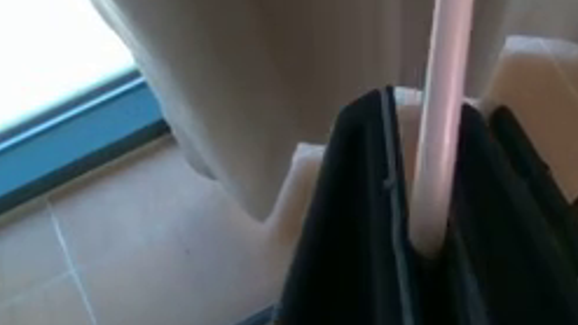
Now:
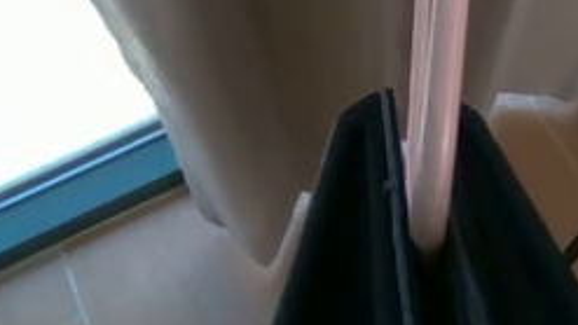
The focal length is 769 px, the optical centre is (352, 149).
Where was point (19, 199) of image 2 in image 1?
[1, 150]
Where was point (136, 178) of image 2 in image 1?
[120, 127]
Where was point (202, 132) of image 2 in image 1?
[187, 89]
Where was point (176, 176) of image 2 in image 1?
[162, 125]
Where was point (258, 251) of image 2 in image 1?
[253, 205]
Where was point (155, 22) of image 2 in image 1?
out of view
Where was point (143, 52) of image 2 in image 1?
out of view
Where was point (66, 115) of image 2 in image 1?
[46, 61]
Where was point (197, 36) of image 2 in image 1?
out of view
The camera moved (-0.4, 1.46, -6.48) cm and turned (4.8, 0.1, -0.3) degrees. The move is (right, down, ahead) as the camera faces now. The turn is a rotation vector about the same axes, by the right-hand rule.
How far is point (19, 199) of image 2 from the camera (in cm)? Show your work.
In image 1: (1, 150)
Lens distortion: small
Corrected for the turn = (1, 150) rotated by (-4.8, -0.1, 0.3) degrees = (-2, 213)
Shift in x = -2 - 19 = -21 px
Pixels from centre = -2 - 352 = -354 px
Depth = (focal length * move right - pixels from centre * move ahead) / shift = (769 * (-0.4) - (-354) * (-6.48)) / (-21) = (-307.6 - 2293.92) / (-21) = -2601.52 / (-21) = 123.9 cm
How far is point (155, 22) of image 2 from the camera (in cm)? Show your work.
In image 1: out of view, so can't triangulate
Estimated depth: about 61.8 cm
